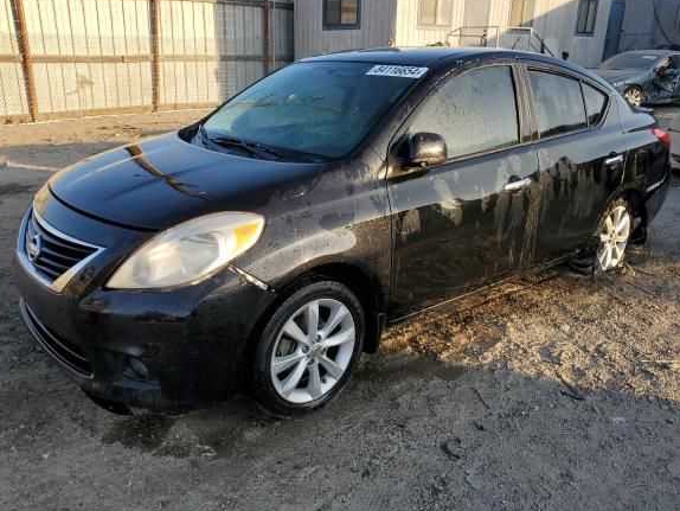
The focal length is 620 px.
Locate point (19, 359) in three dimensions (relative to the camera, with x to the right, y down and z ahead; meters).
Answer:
(-1.80, 0.59, 3.43)

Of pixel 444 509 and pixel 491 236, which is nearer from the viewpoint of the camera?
pixel 444 509

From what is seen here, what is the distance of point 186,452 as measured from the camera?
2.81 meters

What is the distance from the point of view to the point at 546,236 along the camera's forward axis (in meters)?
4.14

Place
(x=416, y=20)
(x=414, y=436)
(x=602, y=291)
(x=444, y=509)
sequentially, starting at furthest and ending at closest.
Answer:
(x=416, y=20), (x=602, y=291), (x=414, y=436), (x=444, y=509)

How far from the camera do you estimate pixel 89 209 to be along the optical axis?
9.33 ft

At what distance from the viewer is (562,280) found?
16.4ft

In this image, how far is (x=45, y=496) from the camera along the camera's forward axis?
8.21 feet

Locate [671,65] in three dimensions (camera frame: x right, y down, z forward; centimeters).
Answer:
(830, -475, 1568)

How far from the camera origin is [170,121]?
1269 cm

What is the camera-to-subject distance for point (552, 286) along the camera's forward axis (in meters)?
4.87

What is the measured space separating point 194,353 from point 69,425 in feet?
2.87

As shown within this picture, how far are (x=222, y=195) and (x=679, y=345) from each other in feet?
10.1

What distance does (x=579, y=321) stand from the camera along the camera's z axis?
14.0ft

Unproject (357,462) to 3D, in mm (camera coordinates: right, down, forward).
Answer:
(78, 944, 2793)

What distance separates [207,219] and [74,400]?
1.26m

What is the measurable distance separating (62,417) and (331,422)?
4.33 feet

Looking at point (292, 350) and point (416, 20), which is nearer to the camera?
point (292, 350)

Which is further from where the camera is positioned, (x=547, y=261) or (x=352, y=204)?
(x=547, y=261)

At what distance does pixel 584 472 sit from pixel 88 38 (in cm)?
1249

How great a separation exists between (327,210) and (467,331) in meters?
1.61

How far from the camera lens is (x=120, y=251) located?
2.57 m

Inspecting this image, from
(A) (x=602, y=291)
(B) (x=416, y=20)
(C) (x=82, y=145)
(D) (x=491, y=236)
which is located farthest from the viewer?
(B) (x=416, y=20)
